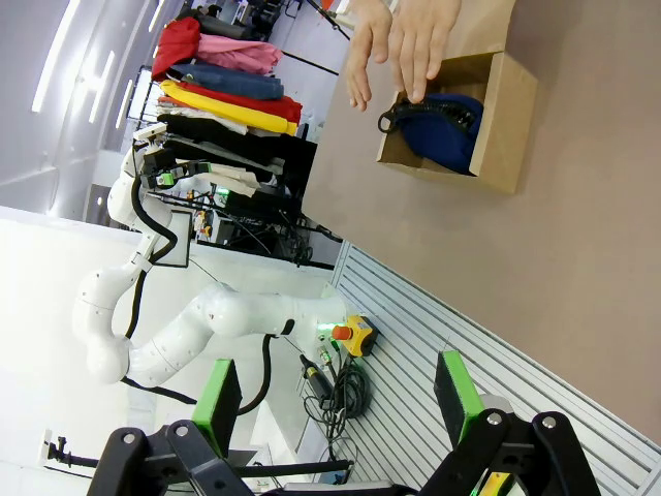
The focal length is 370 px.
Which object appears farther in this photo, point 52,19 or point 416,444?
point 52,19

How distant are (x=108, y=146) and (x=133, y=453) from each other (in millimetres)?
7100

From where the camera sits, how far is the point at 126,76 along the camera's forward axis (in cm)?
534.1

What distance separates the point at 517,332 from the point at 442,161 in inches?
10.66

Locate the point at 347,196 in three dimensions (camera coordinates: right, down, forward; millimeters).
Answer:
(40, -143, 892)

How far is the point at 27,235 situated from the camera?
1380mm

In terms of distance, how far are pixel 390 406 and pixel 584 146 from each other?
68.4 cm

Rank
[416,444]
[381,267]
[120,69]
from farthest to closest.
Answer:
[120,69] → [381,267] → [416,444]

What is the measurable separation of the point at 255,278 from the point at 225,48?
1.358 meters

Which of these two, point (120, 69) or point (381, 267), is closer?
point (381, 267)

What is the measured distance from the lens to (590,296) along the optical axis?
35.4cm

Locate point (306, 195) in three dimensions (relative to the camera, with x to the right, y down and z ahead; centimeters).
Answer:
(-7.4, -18.1, 110.9)

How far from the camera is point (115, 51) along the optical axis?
4.089 meters

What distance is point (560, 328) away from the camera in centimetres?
38.4

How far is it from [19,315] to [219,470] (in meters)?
1.868

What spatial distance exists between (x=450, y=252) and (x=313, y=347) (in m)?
0.578

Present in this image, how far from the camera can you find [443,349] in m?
0.717

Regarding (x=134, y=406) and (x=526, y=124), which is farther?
(x=134, y=406)

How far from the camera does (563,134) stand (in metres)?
0.408

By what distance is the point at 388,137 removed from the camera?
0.628 m

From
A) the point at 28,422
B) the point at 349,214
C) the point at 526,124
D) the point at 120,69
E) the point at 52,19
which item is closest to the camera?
the point at 526,124

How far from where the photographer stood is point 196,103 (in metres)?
1.713

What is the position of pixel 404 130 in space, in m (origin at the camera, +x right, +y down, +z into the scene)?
(0.126, -0.216, 0.612)
